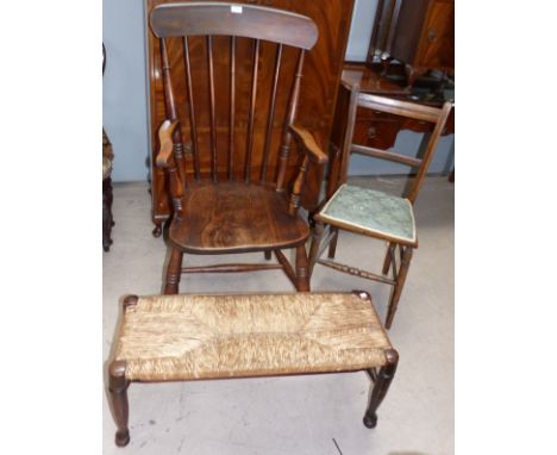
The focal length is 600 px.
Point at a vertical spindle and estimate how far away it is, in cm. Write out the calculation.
Pixel: (171, 112)
Edge pixels: (161, 38), (182, 184)
Apparent span = √((182 - 161)² + (184 - 38)²) = 148 px
Real span ≈ 51.0 cm
Distance from the camera = focal length × real span / apparent span = 600 × 51.0 / 148 = 206.8 cm
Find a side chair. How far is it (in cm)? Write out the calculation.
Pixel: (374, 201)
Edge pixels: (386, 325), (395, 99)
Apparent span = √((395 - 386)² + (325 - 99)²) = 226 px
Real span ≈ 84.2 cm
Distance from the camera = focal length × real span / apparent span = 600 × 84.2 / 226 = 223.5 cm
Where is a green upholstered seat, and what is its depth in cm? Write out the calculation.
Pixel: (370, 213)
Edge pixels: (327, 203), (414, 224)
Apparent span = √((414 - 327)² + (224 - 203)²) = 89 px
Real span ≈ 33.3 cm
Distance from the camera = focal length × real span / apparent span = 600 × 33.3 / 89 = 224.5 cm
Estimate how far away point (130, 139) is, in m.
2.871
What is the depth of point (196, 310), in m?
1.821
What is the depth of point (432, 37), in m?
2.505
